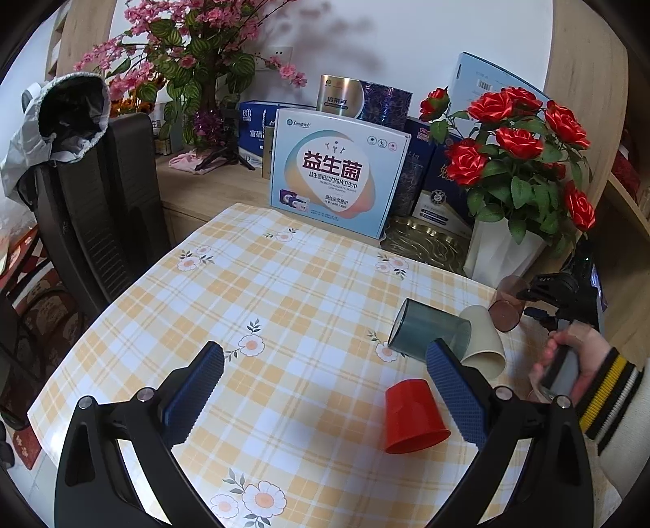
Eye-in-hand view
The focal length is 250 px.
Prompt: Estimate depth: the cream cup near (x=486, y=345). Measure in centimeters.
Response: approx. 24 centimeters

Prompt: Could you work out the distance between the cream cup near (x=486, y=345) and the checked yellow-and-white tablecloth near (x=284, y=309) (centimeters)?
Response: approx. 26 centimeters

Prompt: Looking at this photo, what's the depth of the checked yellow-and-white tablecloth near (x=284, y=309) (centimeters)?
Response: approx. 33 centimeters

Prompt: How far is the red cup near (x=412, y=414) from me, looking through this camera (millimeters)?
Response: approx. 192 millimeters

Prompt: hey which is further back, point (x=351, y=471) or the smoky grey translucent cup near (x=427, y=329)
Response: the smoky grey translucent cup near (x=427, y=329)

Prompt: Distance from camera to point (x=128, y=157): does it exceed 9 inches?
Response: yes

